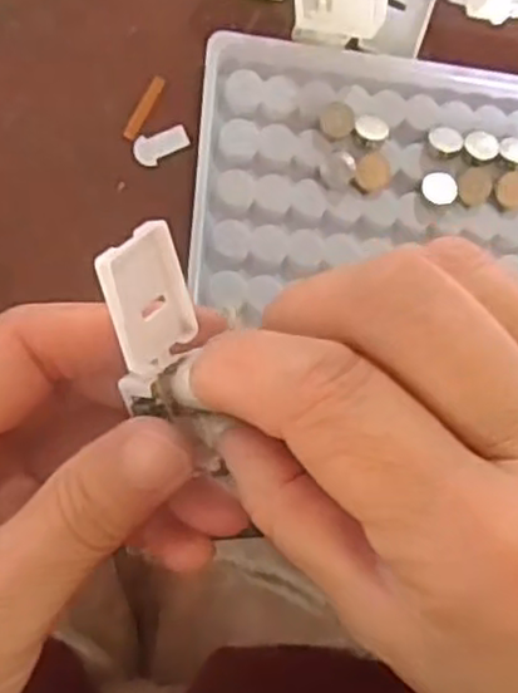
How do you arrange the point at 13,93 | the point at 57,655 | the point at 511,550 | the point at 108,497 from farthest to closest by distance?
the point at 57,655
the point at 13,93
the point at 108,497
the point at 511,550

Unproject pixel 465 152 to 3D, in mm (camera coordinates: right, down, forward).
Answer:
(66, -61, 281)

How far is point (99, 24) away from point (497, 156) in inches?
5.18

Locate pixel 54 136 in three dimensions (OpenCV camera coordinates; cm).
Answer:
(-6.3, -6.4, 26.8)

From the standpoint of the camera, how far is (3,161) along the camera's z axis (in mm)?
265

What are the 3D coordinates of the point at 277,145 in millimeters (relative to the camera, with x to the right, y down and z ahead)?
(6, -63, 276)

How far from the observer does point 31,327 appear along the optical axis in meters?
0.19

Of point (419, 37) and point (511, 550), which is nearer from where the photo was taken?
point (511, 550)

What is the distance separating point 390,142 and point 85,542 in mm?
170

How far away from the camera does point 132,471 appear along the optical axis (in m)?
0.18

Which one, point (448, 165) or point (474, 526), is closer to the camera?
point (474, 526)

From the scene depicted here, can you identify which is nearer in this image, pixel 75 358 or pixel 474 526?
pixel 474 526

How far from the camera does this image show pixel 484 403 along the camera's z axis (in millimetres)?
142

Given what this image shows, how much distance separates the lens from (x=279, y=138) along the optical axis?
277 mm

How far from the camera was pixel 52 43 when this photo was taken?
0.885 feet

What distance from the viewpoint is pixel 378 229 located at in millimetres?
280

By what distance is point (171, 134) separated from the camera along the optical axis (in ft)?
0.90

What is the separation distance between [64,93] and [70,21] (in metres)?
0.02

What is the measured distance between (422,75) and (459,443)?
0.18m

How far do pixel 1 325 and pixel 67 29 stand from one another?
0.12 metres

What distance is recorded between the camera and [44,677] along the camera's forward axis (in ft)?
1.13

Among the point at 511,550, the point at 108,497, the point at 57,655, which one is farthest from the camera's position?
the point at 57,655

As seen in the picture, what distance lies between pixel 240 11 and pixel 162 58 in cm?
3.0
